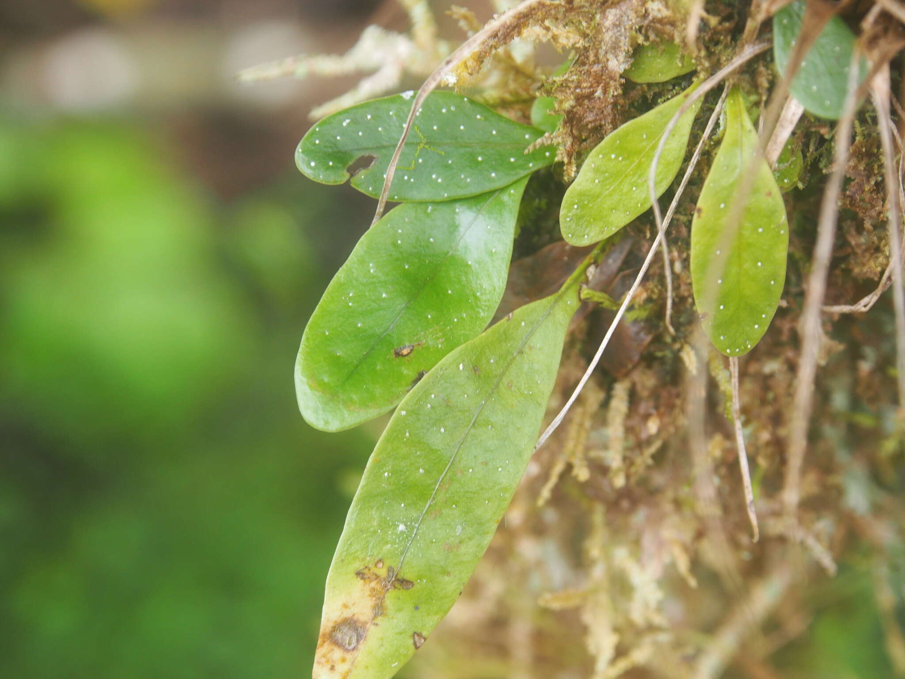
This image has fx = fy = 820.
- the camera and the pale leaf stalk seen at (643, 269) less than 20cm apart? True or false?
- true
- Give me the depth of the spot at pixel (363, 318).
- ~12.5cm
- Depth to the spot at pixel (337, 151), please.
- ~12.5cm
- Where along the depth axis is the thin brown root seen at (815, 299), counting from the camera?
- ~10.3cm
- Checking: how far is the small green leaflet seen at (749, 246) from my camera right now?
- ~11.7cm
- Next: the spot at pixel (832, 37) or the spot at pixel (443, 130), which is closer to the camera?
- the spot at pixel (832, 37)
